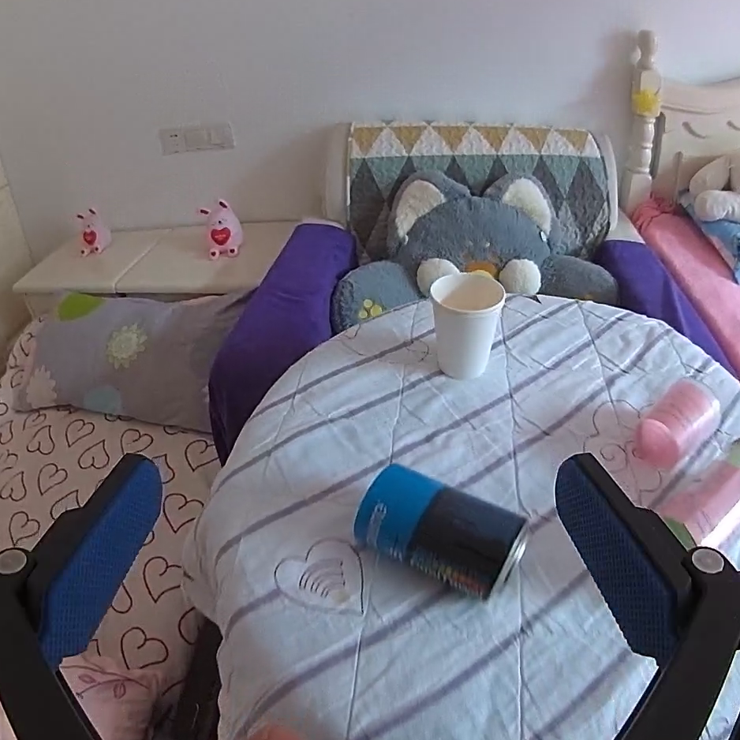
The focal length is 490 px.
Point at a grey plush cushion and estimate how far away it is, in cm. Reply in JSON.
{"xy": [113, 356], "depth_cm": 108.2}
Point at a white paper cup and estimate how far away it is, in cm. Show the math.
Location: (465, 296)
Opposite edges: (467, 273), (467, 379)
Size in pixels = 379 - 273 = 106 px
Physical size ≈ 10.9 cm
Distance = focal length * physical size / size in pixels = 490 * 10.9 / 106 = 50.4 cm
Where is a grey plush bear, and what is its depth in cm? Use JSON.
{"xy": [442, 232], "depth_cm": 105.6}
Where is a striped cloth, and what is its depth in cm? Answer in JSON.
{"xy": [420, 695], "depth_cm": 23.8}
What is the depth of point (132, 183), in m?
1.519
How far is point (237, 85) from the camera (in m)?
1.294
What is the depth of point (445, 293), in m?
0.486
